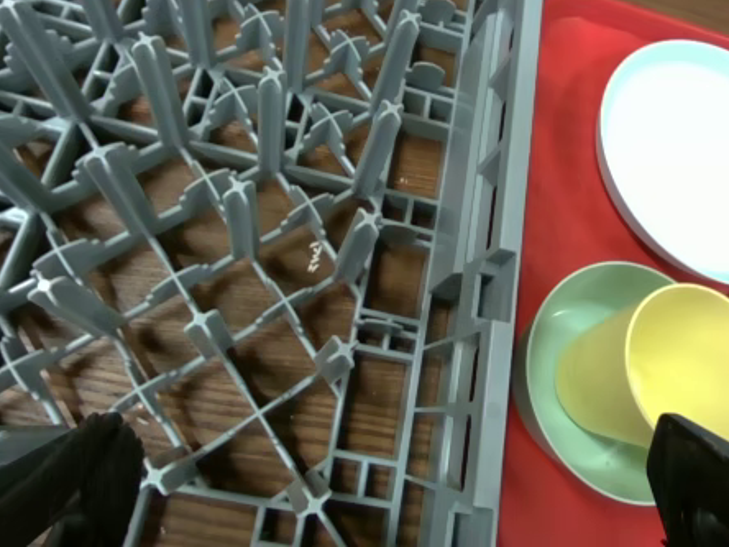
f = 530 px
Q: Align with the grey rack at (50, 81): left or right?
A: Left.
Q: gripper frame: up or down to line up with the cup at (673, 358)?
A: Down.
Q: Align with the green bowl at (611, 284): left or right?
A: Right.
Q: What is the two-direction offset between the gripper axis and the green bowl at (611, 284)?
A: 4.8 inches right; 2.9 inches down.
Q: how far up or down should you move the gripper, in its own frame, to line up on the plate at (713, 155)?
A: 1.3 inches down.
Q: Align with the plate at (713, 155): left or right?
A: Right.
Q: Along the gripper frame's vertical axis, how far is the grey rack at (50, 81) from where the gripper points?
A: 1.4 inches up.
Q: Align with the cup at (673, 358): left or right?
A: Right.
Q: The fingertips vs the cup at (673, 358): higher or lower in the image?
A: Lower.
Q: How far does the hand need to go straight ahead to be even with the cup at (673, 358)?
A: Around 5.9 inches.
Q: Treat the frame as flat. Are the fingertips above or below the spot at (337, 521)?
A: Above.
